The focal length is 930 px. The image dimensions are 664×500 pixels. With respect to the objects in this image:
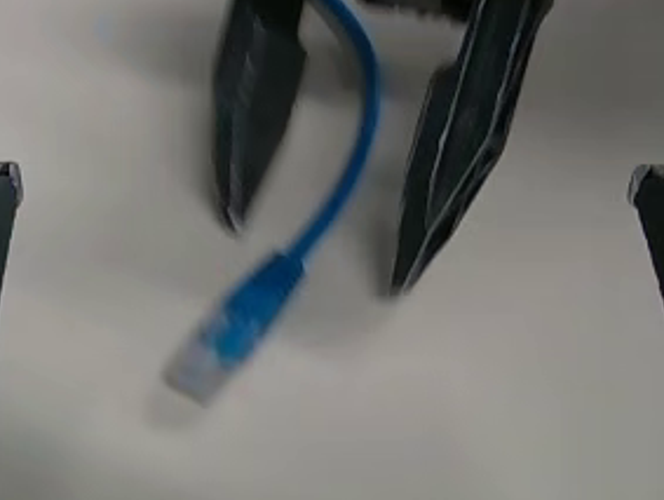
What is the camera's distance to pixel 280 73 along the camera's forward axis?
232mm

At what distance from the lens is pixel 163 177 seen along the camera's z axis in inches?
9.38

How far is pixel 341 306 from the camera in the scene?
21.6 centimetres

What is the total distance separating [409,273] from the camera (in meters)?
0.208

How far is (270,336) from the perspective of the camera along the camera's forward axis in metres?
0.211

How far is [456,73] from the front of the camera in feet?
0.674

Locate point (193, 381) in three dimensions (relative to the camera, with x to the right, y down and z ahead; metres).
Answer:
(-0.030, 0.028, 0.202)

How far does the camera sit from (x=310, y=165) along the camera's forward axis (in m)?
0.242

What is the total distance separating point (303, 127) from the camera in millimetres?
250

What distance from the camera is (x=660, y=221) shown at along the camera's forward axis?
0.104 metres
